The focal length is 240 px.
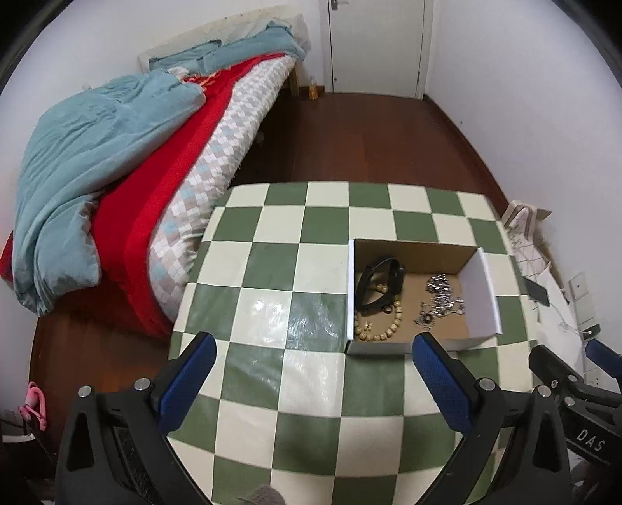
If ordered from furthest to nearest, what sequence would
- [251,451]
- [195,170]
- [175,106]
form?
[175,106]
[195,170]
[251,451]

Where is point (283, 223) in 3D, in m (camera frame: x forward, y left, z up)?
(0.389, 0.048, 0.066)

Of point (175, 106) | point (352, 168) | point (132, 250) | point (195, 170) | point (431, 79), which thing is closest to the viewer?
point (132, 250)

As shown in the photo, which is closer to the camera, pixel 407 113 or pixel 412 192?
pixel 412 192

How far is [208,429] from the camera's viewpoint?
8.95 inches

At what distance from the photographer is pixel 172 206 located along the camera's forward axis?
15.66 inches

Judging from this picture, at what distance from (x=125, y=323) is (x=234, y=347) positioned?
0.48 metres

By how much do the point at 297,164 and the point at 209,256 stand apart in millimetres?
962

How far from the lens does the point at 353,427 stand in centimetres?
22.7

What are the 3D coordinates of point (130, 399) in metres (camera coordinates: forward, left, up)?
(0.055, 0.064, -0.048)

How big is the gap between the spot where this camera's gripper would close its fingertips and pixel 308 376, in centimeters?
16.7

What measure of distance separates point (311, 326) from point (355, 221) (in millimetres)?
184

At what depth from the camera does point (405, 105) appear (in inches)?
63.79

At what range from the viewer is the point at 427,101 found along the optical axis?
5.382 ft

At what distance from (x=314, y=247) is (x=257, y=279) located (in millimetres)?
97

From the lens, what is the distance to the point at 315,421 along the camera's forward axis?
0.768 feet

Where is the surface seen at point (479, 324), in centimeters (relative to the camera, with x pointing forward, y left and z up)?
(24.3, -21.2, -7.8)

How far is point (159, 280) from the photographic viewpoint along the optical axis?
35.4 centimetres

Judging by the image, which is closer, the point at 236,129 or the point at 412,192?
the point at 412,192

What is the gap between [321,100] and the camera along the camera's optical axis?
1.69 m

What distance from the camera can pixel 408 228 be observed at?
1.209 ft

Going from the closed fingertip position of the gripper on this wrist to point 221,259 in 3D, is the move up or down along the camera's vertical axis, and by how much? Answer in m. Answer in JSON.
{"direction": "up", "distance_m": 0.041}

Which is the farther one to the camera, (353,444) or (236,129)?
(236,129)

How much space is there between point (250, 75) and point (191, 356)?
1.28 metres

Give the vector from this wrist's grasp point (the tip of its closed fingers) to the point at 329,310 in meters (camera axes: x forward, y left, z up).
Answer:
(0.177, -0.022, -0.026)

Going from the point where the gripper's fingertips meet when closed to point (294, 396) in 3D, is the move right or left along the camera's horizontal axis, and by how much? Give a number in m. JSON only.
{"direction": "left", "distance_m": 0.022}

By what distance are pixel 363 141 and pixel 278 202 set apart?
112.0 cm
